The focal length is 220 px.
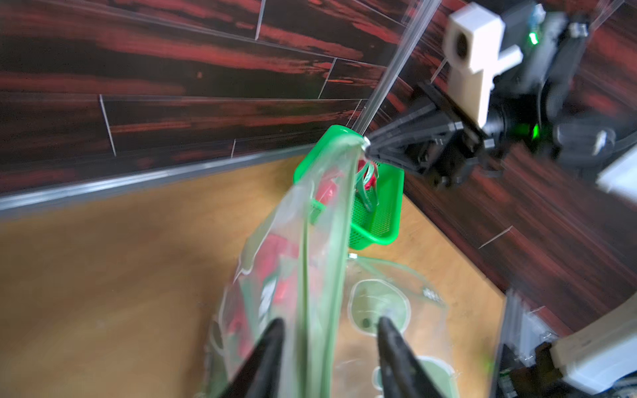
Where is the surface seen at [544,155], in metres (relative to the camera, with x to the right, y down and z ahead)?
(0.236, -0.047, 0.241)

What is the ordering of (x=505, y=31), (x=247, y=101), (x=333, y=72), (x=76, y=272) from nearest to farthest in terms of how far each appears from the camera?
(x=505, y=31)
(x=76, y=272)
(x=247, y=101)
(x=333, y=72)

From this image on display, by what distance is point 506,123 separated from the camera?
0.231 metres

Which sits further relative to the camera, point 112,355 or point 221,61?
point 221,61

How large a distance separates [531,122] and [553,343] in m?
0.424

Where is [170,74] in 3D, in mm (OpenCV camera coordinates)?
(-247, -188, 351)

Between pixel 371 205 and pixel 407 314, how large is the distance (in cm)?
30.9

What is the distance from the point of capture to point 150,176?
43.9 cm

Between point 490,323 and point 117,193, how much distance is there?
2.910 feet

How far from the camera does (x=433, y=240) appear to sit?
2.337ft

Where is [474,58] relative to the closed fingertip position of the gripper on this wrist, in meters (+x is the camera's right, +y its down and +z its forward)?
(0.108, -0.148, 0.067)

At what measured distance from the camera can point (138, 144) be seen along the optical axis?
1.291 ft

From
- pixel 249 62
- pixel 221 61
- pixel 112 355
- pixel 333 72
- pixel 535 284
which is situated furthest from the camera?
pixel 535 284

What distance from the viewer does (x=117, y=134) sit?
36.1cm

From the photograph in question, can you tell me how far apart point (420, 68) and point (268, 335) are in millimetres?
814

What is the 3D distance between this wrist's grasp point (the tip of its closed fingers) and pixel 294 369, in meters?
0.024

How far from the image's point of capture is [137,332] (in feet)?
0.977

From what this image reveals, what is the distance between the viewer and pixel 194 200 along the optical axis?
44.9cm

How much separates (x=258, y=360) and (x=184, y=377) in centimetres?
32.1

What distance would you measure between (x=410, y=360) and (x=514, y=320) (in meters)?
0.799

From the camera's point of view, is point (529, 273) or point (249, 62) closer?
point (249, 62)

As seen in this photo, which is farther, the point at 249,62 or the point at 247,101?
the point at 247,101

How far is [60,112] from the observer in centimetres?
29.9

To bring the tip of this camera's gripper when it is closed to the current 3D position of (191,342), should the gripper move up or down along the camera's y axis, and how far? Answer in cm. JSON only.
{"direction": "down", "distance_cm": 13.6}

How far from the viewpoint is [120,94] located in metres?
0.328

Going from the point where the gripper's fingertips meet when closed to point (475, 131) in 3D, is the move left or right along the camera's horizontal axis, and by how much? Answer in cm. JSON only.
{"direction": "right", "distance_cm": 13.8}

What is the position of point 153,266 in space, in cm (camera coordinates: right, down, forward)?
(-27.3, 9.6, 35.1)
